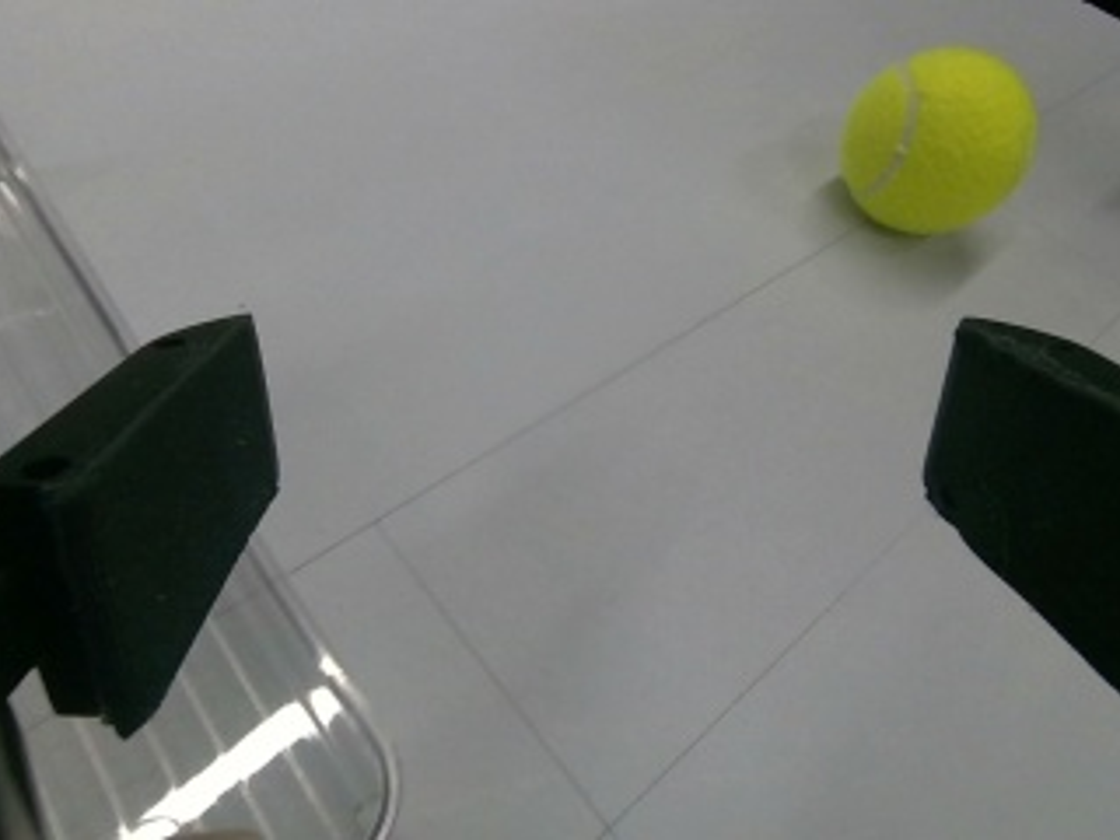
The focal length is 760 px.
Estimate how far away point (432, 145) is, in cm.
29.0
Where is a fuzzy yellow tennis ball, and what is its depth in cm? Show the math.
Location: (943, 124)
Endpoints: (900, 63), (977, 216)
Apparent size = √((977 - 900)² + (216 - 63)²) = 171 px
True size ≈ 6.2 cm
Depth = focal length · true size / apparent size = 760 · 6.2 / 171 = 27.6 cm
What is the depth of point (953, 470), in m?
0.090
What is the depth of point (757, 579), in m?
0.207
